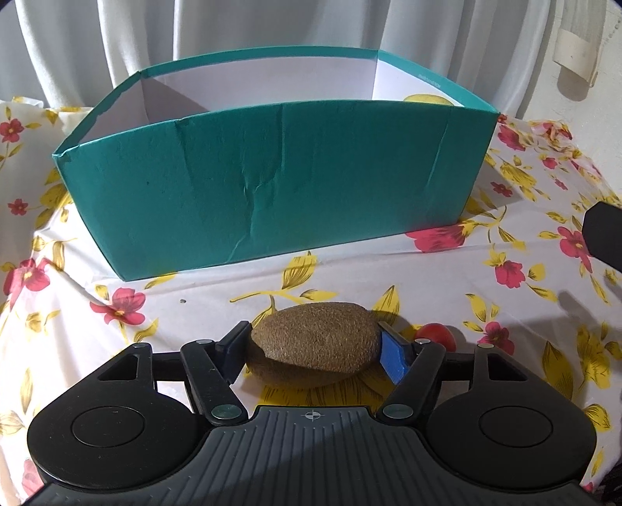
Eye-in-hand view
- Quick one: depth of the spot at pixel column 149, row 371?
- 7.3 cm
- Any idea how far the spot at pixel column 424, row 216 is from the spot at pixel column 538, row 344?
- 13.6 cm
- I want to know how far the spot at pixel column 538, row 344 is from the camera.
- 15.8 cm
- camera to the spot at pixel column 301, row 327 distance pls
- 12.4 cm
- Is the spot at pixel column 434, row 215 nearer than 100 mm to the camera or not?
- nope
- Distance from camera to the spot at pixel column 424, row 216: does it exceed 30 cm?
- nope
